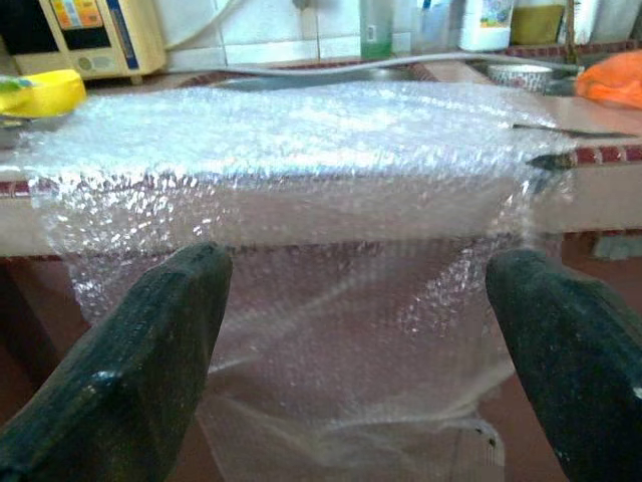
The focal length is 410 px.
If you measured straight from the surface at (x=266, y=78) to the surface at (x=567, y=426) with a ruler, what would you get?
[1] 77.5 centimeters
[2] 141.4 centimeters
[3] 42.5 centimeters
[1]
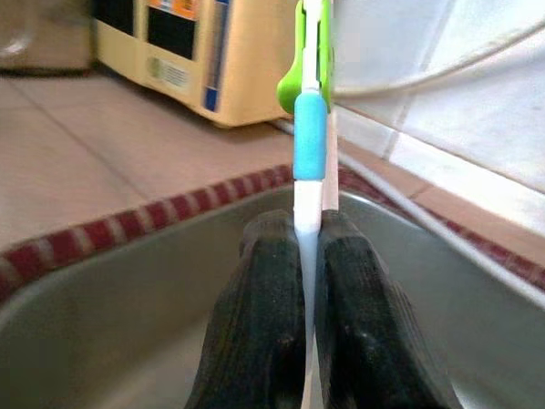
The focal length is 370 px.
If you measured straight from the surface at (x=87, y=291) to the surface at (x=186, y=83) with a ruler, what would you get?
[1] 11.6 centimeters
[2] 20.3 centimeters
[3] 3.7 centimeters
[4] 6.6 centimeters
[2]
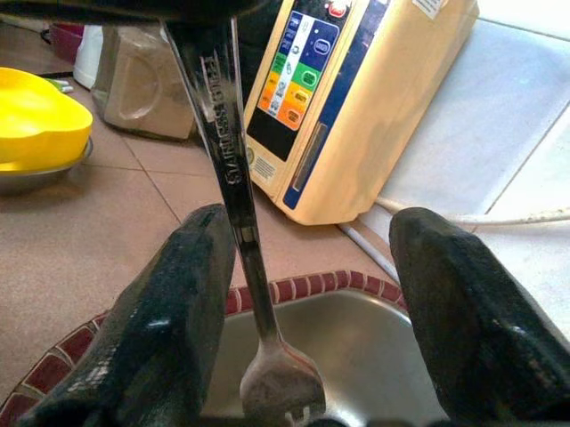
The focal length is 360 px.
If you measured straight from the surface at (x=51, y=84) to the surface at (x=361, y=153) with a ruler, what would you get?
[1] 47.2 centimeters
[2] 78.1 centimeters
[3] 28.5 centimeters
[3]
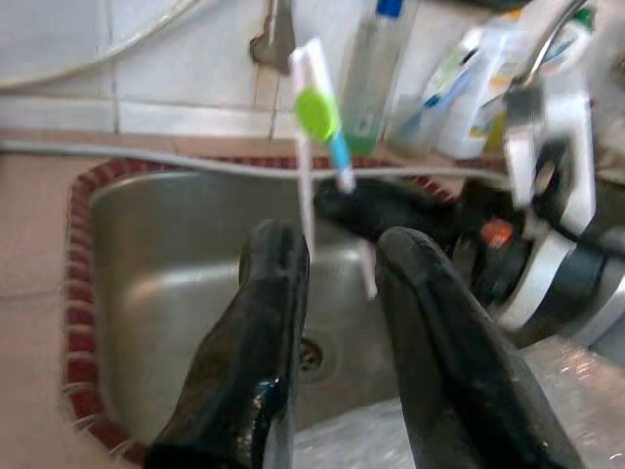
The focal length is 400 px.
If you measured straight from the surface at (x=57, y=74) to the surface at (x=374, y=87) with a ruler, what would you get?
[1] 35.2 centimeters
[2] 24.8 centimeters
[1]
